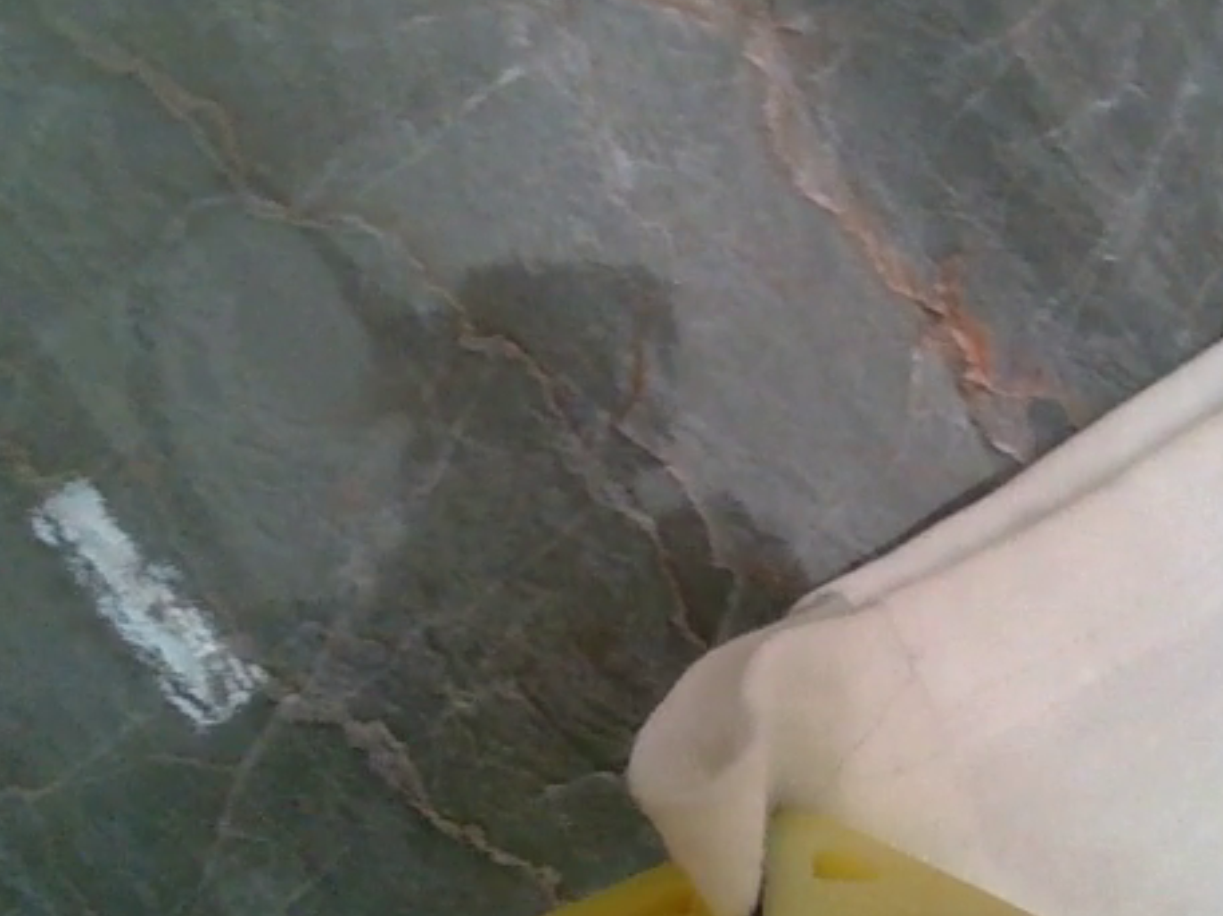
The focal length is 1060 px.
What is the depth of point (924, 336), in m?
0.11
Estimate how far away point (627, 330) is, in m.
0.11
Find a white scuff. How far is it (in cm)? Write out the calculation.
Pixel: (148, 606)
Edge pixels: (46, 496), (237, 710)
Span in pixels = √((237 − 46)² + (710 − 496)²) = 287 px
Actual span ≈ 2.7 cm
Depth = focal length × actual span ÷ span in pixels = 1060 × 2.7 ÷ 287 = 10.0 cm
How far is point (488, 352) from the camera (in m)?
0.10
